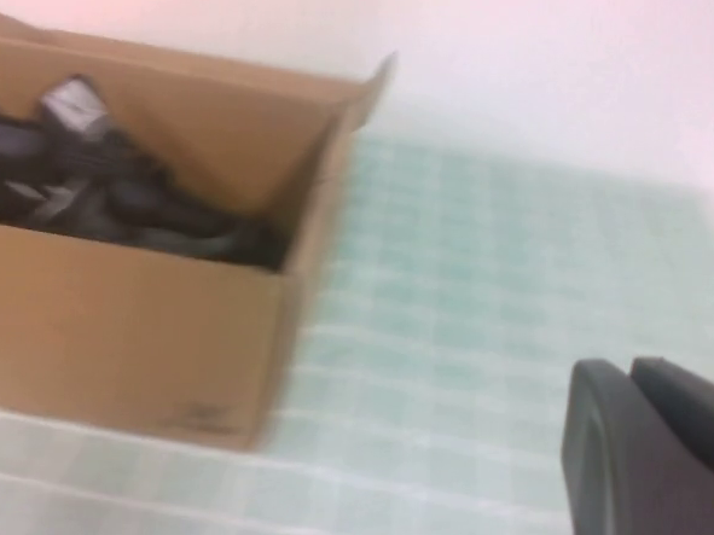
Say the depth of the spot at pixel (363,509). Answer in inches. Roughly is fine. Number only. 16
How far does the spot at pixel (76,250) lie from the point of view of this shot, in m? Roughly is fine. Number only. 0.34
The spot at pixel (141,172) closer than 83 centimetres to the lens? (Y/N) Y
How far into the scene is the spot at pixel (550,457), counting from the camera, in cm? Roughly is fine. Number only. 45
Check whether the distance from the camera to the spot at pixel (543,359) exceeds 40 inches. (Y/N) N
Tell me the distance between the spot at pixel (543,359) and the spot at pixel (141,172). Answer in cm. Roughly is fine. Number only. 31
